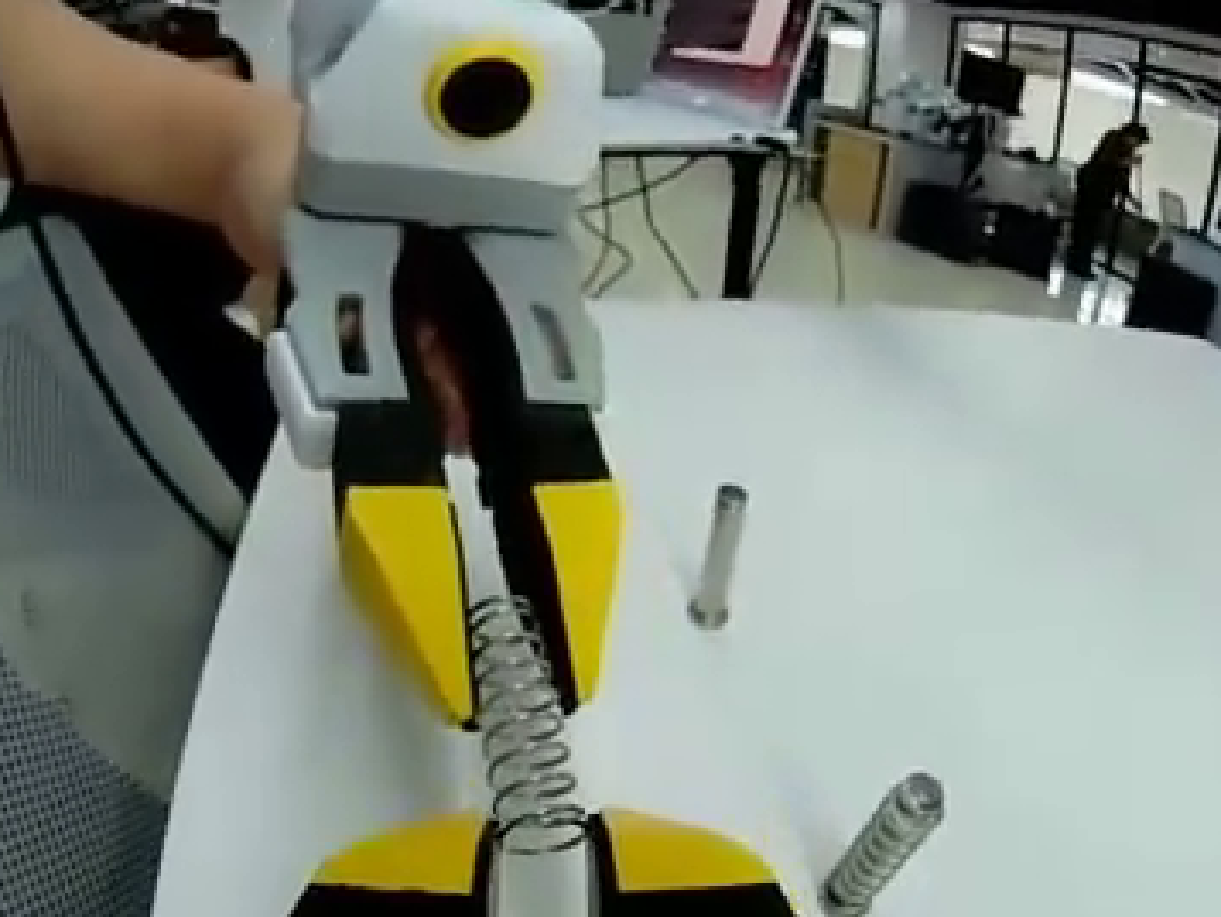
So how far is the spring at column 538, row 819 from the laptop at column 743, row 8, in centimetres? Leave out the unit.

77.6

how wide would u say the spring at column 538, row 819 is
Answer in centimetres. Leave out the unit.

1.5

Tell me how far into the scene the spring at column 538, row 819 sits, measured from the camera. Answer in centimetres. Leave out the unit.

12.6

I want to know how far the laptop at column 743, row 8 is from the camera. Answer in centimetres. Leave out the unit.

59.5

